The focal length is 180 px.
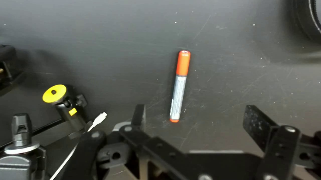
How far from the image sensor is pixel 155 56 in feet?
0.961

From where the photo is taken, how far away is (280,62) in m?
0.316

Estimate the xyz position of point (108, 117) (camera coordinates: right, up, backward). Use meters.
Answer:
(-0.098, -0.050, -0.339)

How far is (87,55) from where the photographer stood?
11.15 inches

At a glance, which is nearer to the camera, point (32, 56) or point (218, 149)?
point (32, 56)

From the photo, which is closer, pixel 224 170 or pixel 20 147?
pixel 224 170

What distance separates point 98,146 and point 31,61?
0.257 m

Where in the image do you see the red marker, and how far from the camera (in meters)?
(178, 92), 0.306 meters

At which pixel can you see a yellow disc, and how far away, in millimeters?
(54, 93), 271 millimeters

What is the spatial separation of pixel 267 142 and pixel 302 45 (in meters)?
0.263

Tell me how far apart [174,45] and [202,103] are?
0.396 feet

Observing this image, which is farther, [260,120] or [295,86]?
[295,86]

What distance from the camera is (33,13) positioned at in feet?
0.827

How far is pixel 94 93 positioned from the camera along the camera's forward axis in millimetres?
315

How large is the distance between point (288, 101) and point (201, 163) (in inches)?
13.77

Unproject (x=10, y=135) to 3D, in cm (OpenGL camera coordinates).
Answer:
(-27.7, -8.3, -33.9)

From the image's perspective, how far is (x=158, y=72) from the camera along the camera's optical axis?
30.6 cm

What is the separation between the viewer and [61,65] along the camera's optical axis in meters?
0.287

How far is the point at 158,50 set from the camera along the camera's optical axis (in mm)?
288
